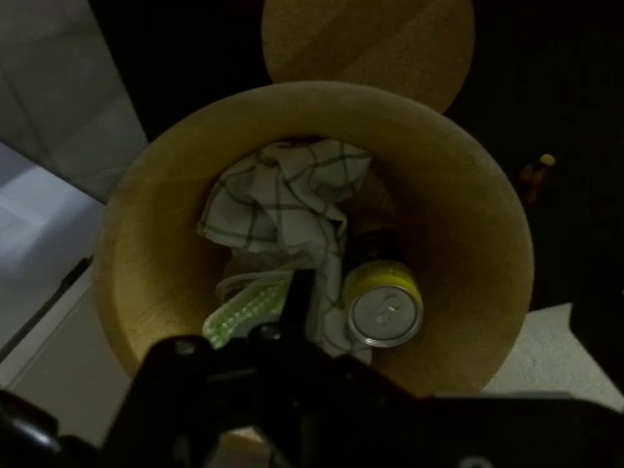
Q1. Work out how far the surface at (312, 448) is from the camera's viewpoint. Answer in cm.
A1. 9.9 cm

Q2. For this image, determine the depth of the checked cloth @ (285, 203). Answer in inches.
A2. 14.2 in

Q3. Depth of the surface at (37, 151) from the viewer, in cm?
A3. 120.8 cm

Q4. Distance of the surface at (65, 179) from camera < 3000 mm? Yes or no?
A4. Yes

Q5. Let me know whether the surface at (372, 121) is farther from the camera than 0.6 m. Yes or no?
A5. No

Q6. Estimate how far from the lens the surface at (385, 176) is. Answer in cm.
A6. 43.2 cm

